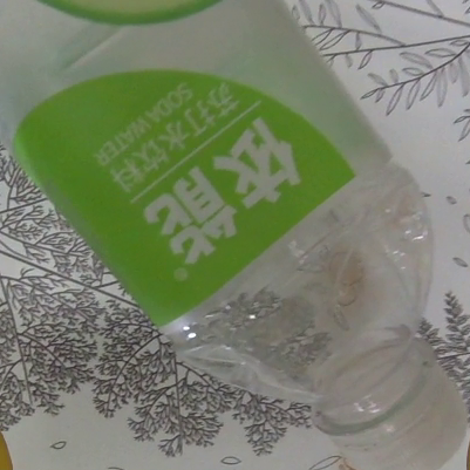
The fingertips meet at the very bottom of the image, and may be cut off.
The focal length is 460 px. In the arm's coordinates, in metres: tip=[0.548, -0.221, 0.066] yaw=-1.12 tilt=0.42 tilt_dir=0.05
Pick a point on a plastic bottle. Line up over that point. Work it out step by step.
Plastic bottle: at (201, 211)
Going straight down, the gripper lands at: (209, 389)
Error right in the image ≈ -0.008 m
Error up in the image ≈ 0.047 m
Image right, in the arm's axes = (cos(yaw), sin(yaw)) = (cos(-1.12), sin(-1.12)) = (0.436, -0.900)
Image up, in the arm's axes = (-sin(yaw), cos(yaw)) = (0.900, 0.436)
Move = error right · image right + error up · image up = -0.008 · (0.436, -0.900) + 0.047 · (0.900, 0.436) = (0.039, 0.028) m
New position = tip + move = (0.548, -0.221) + (0.039, 0.028) = (0.587, -0.193) m
Length of the move = √(0.039² + 0.028²) = 0.048 m
Lined up already (within 0.02 m)? 0.048 ≥ 0.02, so no
